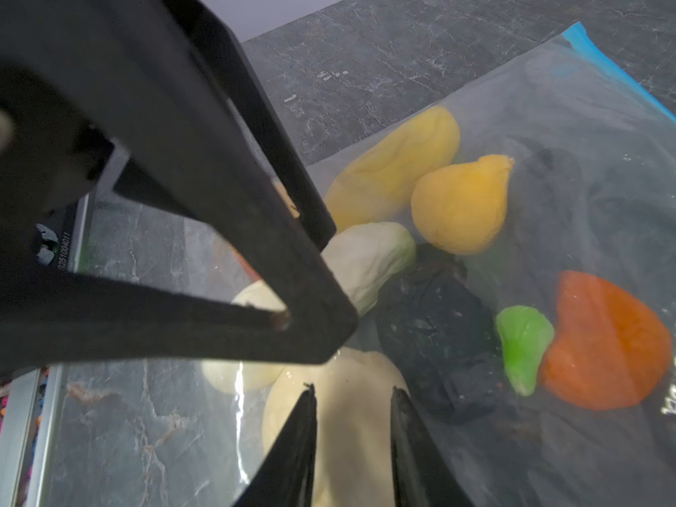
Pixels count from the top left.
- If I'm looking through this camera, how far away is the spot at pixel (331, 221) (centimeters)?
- Roughly 12cm from the viewpoint.
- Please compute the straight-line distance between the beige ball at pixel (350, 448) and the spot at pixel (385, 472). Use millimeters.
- Roughly 14mm in a straight line.
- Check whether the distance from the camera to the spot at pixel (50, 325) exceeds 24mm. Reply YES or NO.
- YES
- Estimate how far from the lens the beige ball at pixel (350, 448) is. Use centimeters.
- 10cm from the camera.
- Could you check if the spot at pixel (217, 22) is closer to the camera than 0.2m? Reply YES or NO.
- YES
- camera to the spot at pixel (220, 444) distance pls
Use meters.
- The depth is 0.18m.
